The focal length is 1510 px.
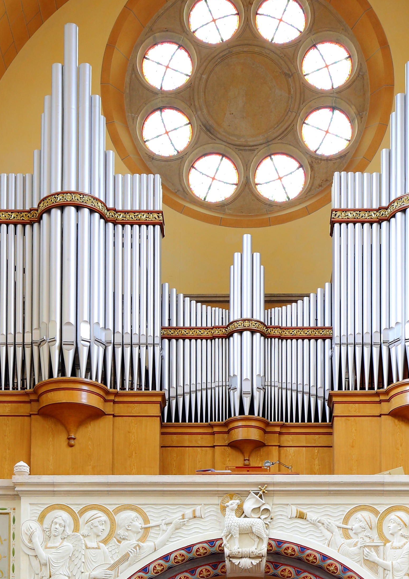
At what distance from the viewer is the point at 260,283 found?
1672cm

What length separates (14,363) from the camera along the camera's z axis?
16439 mm

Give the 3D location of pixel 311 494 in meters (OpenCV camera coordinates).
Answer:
(0.97, 1.86, 13.63)

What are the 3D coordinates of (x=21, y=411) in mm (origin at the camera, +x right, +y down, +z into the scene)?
(-1961, 1314, 16282)

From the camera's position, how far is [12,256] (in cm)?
1684

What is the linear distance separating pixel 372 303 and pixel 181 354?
7.11ft

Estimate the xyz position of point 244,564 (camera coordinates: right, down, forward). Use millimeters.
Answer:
(356, 2473, 13554)

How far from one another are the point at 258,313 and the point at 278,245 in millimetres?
2753

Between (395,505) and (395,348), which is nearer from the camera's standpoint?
(395,505)

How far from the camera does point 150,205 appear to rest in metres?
17.0

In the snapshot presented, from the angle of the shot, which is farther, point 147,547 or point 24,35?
point 24,35

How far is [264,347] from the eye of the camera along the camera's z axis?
1653cm

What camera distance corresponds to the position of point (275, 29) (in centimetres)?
2020

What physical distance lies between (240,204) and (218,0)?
2.84 meters

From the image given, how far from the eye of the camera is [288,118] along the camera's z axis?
19.9 meters

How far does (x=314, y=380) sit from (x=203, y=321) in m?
1.40

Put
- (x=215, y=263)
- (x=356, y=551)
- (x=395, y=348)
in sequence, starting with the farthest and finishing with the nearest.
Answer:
(x=215, y=263)
(x=395, y=348)
(x=356, y=551)

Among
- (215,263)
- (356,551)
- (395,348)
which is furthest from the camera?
(215,263)

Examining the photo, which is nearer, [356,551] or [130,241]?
[356,551]

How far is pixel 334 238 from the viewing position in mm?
16886

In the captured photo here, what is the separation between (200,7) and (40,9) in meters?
2.13

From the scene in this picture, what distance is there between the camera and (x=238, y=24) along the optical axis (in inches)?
796

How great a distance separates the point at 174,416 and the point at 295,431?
133 cm
